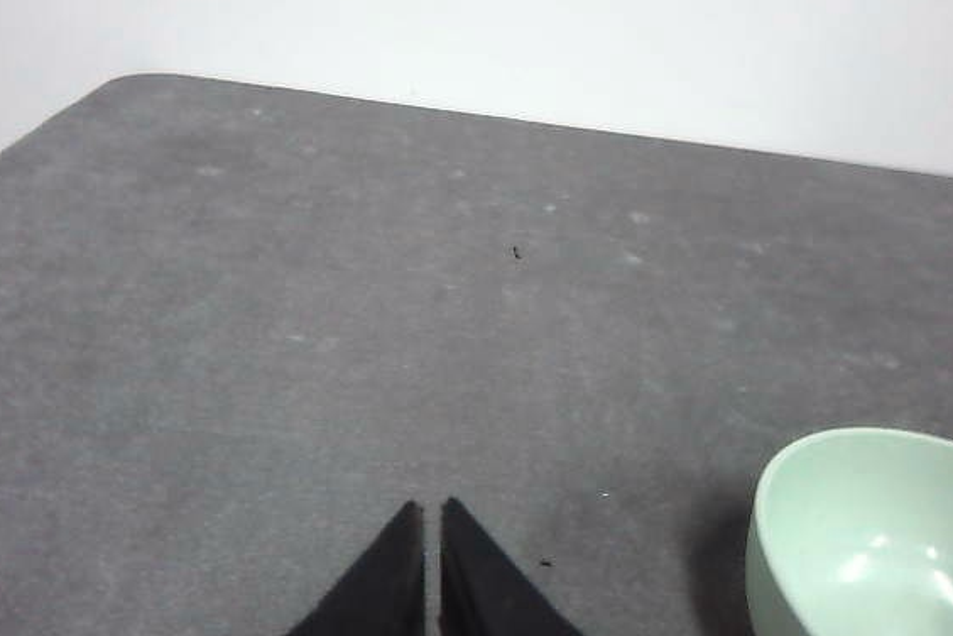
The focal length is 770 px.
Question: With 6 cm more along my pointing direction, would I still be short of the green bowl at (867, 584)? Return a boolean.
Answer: true

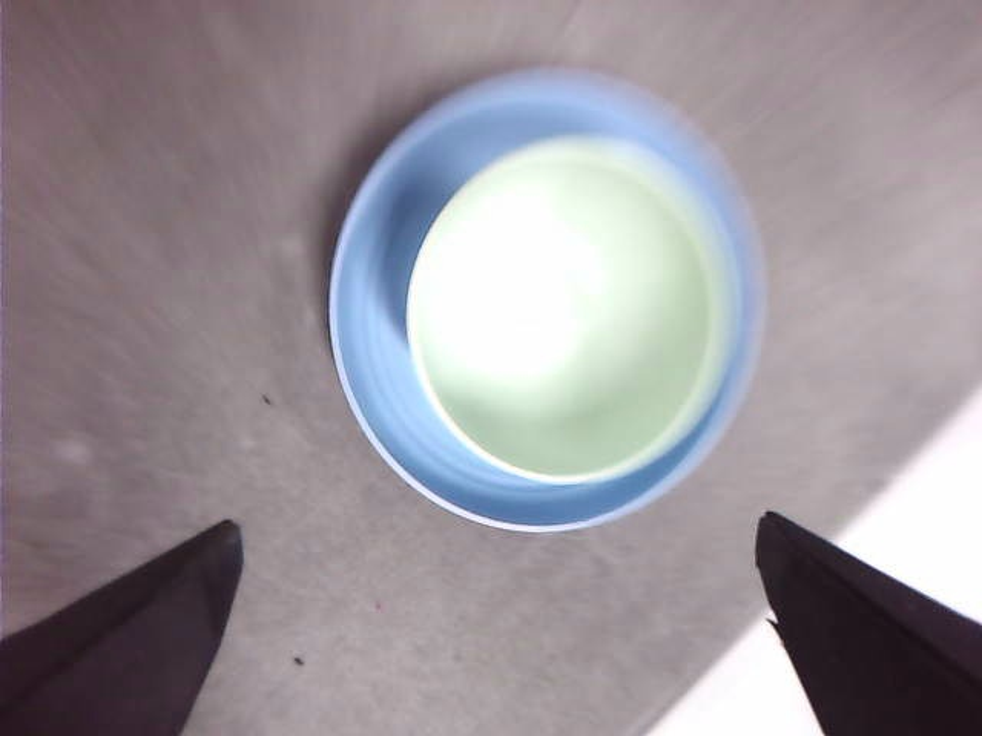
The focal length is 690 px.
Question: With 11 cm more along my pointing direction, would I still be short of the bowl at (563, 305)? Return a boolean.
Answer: true

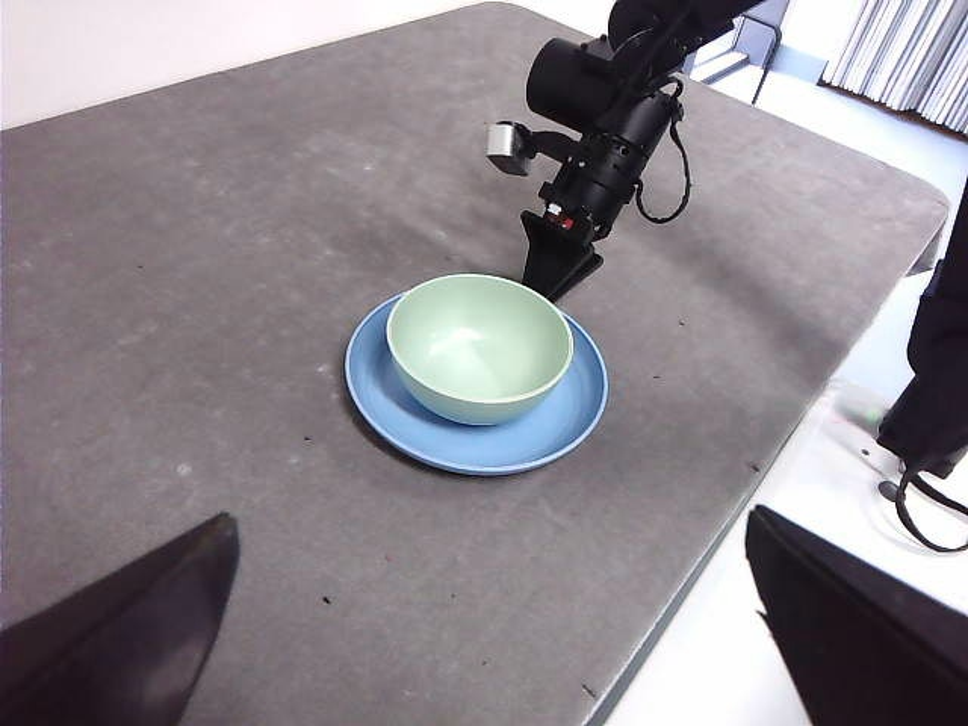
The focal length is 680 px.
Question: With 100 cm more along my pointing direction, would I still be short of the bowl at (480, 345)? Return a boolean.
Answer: false

